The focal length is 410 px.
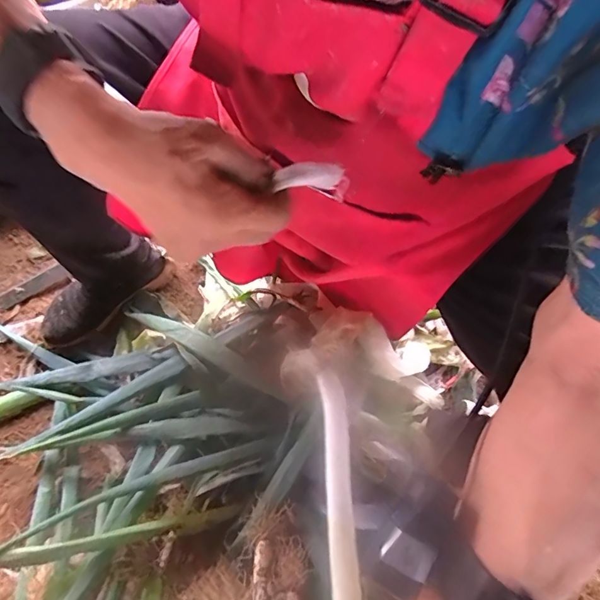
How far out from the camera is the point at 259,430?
0.619 m

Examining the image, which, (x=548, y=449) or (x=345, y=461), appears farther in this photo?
(x=345, y=461)

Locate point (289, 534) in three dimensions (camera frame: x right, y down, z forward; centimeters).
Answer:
(-1.4, 31.9, 56.2)

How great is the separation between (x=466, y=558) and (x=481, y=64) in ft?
0.874

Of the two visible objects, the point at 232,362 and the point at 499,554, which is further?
the point at 232,362

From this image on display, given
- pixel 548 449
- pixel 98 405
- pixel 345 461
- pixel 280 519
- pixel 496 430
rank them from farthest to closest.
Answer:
1. pixel 98 405
2. pixel 280 519
3. pixel 345 461
4. pixel 496 430
5. pixel 548 449

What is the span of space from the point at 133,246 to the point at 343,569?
21.24 inches

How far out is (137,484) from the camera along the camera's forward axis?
0.590 metres

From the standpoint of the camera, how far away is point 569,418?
0.224 meters

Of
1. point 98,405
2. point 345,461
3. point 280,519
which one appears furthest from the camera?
point 98,405

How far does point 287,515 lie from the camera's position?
0.573m

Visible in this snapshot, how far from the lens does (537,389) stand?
0.800ft

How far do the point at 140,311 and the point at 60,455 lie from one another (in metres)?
0.275

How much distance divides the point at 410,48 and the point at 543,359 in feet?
0.608

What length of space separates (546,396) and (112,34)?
462 millimetres

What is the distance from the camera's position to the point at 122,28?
0.391 metres

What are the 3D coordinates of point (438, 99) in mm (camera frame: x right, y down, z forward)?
(73, -106, 219)

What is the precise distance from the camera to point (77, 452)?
0.716 metres

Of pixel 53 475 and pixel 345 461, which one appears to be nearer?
pixel 345 461

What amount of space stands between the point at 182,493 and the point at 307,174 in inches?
23.81

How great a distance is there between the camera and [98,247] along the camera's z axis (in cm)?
59.2

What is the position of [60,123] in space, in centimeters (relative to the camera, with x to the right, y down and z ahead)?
(-14.0, -10.3, 24.2)

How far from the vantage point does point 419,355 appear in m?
0.700
